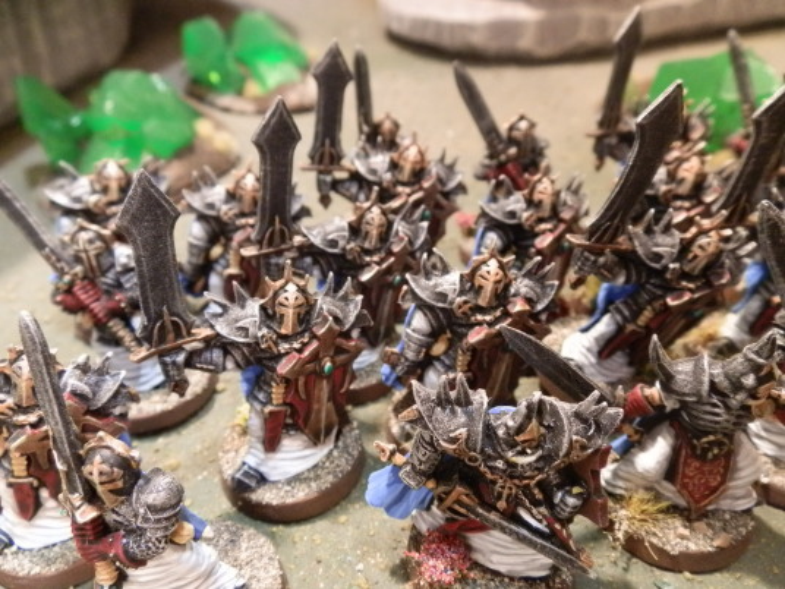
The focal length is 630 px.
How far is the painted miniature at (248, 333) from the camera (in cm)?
11.3
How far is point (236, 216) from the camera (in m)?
0.146
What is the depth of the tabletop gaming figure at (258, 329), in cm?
11.3
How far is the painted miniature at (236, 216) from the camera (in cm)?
16.1
